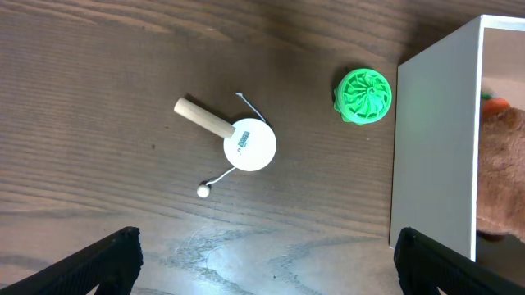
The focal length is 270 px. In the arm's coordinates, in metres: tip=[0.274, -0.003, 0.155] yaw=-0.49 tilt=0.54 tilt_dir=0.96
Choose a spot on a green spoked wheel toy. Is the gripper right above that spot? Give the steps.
Green spoked wheel toy: at (363, 91)
Spot straight below the gripper: (250, 195)
Offset right in the picture ≈ 0.102 m
Offset up in the picture ≈ 0.098 m
Picture right, in the arm's axes = (cos(yaw), sin(yaw)) = (cos(-0.49), sin(-0.49)) = (0.882, -0.471)
Picture up, in the arm's axes = (-sin(yaw), cos(yaw)) = (0.471, 0.882)
Move = offset right * picture right + offset up * picture up = 0.102 * (0.882, -0.471) + 0.098 * (0.471, 0.882) = (0.136, 0.038) m
Goal = tip + move = (0.274, -0.003) + (0.136, 0.038) = (0.410, 0.035) m
Distance to move = sqrt(0.136^2 + 0.038^2) = 0.141 m
Lined up (within 0.02 m)? 0.141 >= 0.02, so no
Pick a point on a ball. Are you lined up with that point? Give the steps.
Ball: at (203, 189)
Spot straight below the gripper: (250, 195)
Offset right in the picture ≈ -0.045 m
Offset up in the picture ≈ 0.006 m
Picture right, in the arm's axes = (cos(yaw), sin(yaw)) = (cos(-0.49), sin(-0.49)) = (0.882, -0.471)
Picture up, in the arm's axes = (-sin(yaw), cos(yaw)) = (0.471, 0.882)
Move = offset right * picture right + offset up * picture up = -0.045 * (0.882, -0.471) + 0.006 * (0.471, 0.882) = (-0.037, 0.026) m
Goal = tip + move = (0.274, -0.003) + (-0.037, 0.026) = (0.237, 0.023) m
Distance to move = sqrt((-0.037)^2 + 0.026^2) = 0.045 m
Lined up (within 0.02 m)? 0.045 >= 0.02, so no
